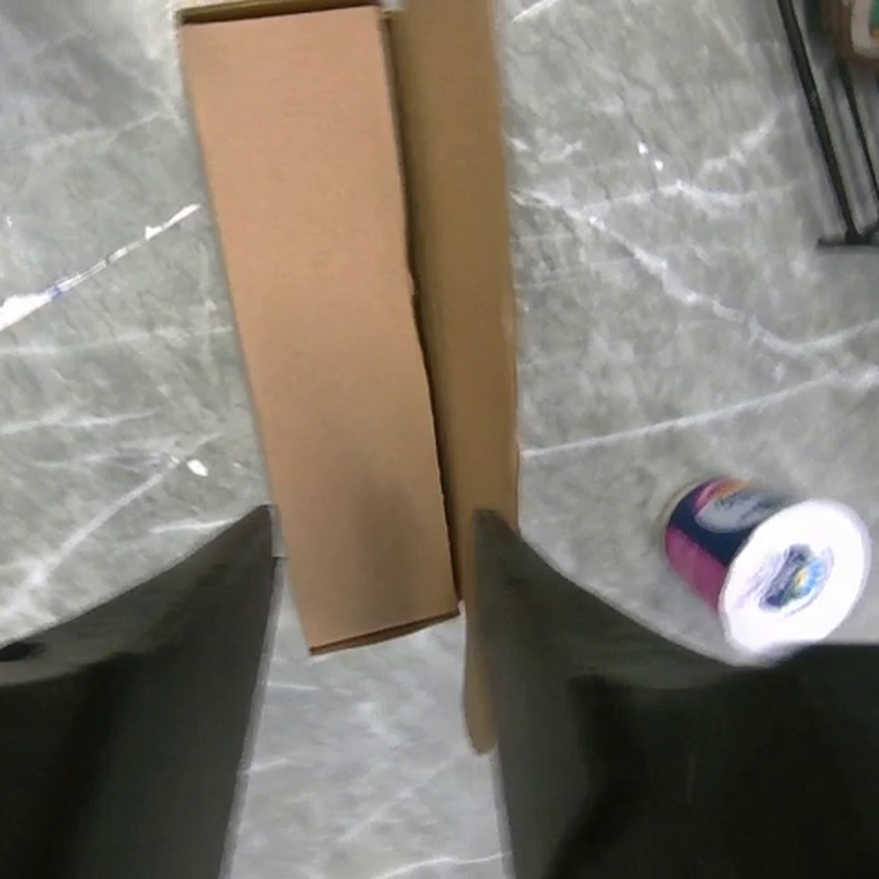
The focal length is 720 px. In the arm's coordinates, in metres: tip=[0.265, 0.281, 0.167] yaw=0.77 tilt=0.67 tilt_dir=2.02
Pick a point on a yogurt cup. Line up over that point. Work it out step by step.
Yogurt cup: at (773, 559)
Where the gripper would land: (330, 448)
Gap right in the picture ~ 0.188 m
Gap up in the picture ~ -0.068 m
Picture right, in the arm's axes = (cos(yaw), sin(yaw)) = (cos(0.77), sin(0.77)) = (0.718, 0.696)
Picture up, in the arm's axes = (-sin(yaw), cos(yaw)) = (-0.696, 0.718)
Move = gap right * picture right + gap up * picture up = 0.188 * (0.718, 0.696) + (-0.068) * (-0.696, 0.718) = (0.182, 0.082) m
New position = tip + move = (0.265, 0.281) + (0.182, 0.082) = (0.447, 0.363) m
Distance to move = sqrt(0.182**2 + 0.082**2) = 0.200 m
Lined up to begin with (within 0.02 m)? 0.200 >= 0.02, so no
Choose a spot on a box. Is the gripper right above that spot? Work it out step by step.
Box: at (367, 266)
Where the gripper would land: (330, 448)
Gap right in the picture ~ 0.011 m
Gap up in the picture ~ 0.051 m
Picture right, in the arm's axes = (cos(yaw), sin(yaw)) = (cos(0.77), sin(0.77)) = (0.718, 0.696)
Picture up, in the arm's axes = (-sin(yaw), cos(yaw)) = (-0.696, 0.718)
Move = gap right * picture right + gap up * picture up = 0.011 * (0.718, 0.696) + 0.051 * (-0.696, 0.718) = (-0.028, 0.044) m
New position = tip + move = (0.265, 0.281) + (-0.028, 0.044) = (0.237, 0.325) m
Distance to move = sqrt((-0.028)**2 + 0.044**2) = 0.052 m
Lined up (within 0.02 m)? 0.052 >= 0.02, so no
